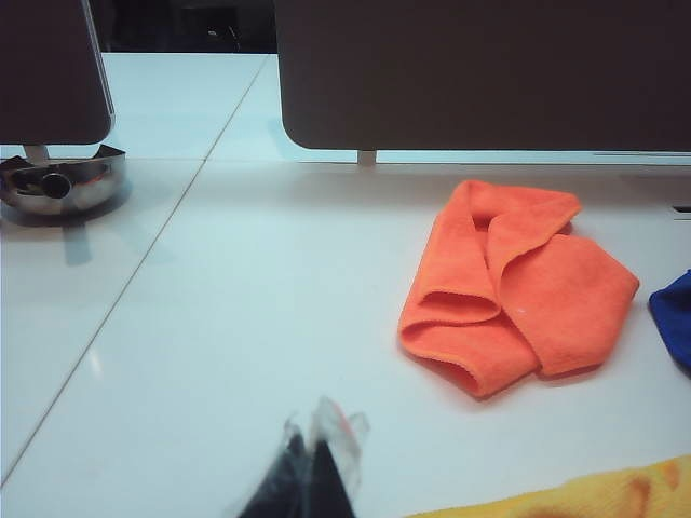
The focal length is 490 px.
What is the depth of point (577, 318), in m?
0.334
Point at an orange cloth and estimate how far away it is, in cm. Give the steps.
Pixel: (514, 297)
Edges: (423, 254), (618, 333)
Size in pixels = sqrt((618 - 423)**2 + (333 - 254)**2) = 210 px
Real size ~ 15.0 cm
Depth = focal length * real size / size in pixels = 490 * 15.0 / 210 = 35.0 cm
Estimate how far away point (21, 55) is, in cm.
50.7
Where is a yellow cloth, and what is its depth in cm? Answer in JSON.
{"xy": [653, 491], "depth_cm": 20.3}
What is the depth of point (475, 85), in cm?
55.5
